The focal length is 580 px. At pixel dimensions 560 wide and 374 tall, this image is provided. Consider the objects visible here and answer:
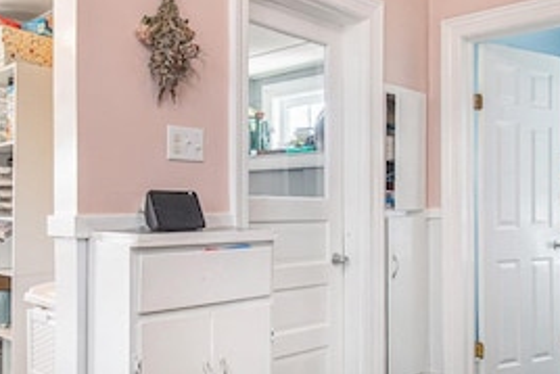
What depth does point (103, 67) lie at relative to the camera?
6.20ft

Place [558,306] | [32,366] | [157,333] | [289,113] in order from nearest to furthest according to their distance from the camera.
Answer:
1. [157,333]
2. [32,366]
3. [289,113]
4. [558,306]

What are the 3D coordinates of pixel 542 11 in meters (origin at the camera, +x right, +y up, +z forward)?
(1.33, 0.90, 3.09)

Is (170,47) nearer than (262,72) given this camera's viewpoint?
Yes

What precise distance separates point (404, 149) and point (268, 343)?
5.13 ft

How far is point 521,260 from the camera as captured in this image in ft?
11.9

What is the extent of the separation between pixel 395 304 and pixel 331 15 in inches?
61.1

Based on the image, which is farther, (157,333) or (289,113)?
(289,113)

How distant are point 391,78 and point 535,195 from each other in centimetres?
128

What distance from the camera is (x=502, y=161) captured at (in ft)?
11.6

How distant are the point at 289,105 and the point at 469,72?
115cm

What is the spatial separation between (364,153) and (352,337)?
952mm

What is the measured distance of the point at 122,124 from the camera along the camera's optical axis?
1943 millimetres

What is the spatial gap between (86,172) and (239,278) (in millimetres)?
625

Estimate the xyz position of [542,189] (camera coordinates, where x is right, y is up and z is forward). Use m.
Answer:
(1.62, -0.02, 3.76)

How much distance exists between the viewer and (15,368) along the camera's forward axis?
9.14ft

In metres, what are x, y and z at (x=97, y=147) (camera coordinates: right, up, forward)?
(-0.61, 0.13, 1.87)

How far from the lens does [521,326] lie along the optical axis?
3.60m

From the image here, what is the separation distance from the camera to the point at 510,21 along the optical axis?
3.20 m

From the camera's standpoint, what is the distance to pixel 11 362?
9.52 feet

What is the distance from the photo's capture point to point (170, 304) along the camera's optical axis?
1.78 metres

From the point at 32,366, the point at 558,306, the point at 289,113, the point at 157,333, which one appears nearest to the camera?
the point at 157,333

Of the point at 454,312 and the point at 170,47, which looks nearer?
the point at 170,47
